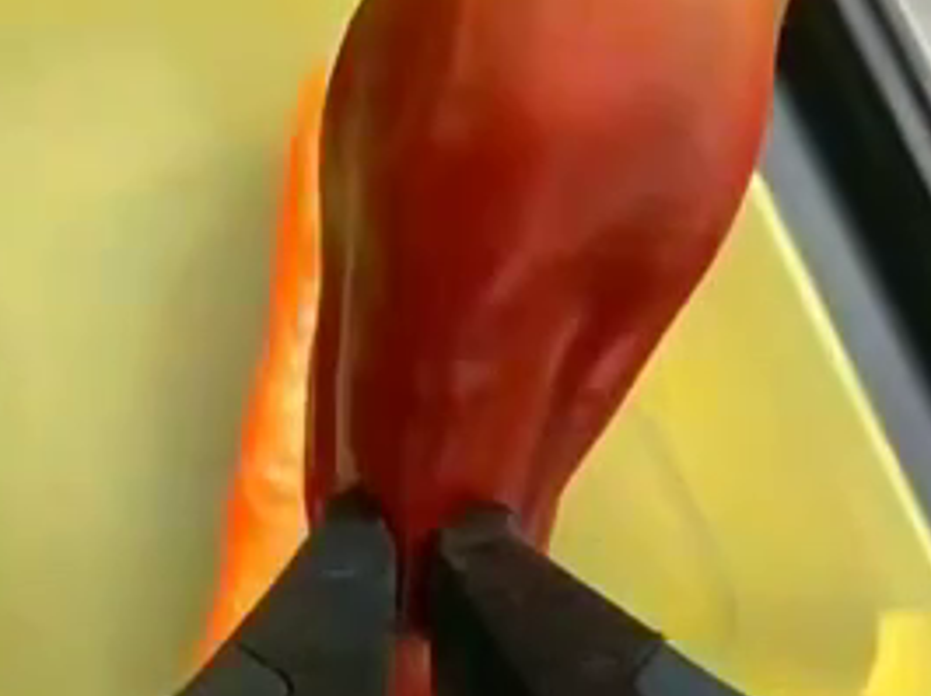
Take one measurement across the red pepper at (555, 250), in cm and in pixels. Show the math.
Real span ≈ 3.6 cm
Opposite edges: (324, 170), (688, 297)
Span in the image = √((688 − 324)² + (297 − 170)²) = 386 px
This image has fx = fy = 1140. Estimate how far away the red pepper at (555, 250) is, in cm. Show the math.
Distance from the camera = focal length × real span ÷ span in the image = 1140 × 3.6 ÷ 386 = 10.6 cm
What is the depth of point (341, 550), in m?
0.091
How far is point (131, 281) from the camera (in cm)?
26.1
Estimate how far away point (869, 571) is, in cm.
23.4
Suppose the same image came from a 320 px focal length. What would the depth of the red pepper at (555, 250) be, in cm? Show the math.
Distance from the camera = focal length × real span ÷ span in the image = 320 × 3.6 ÷ 386 = 3.0 cm
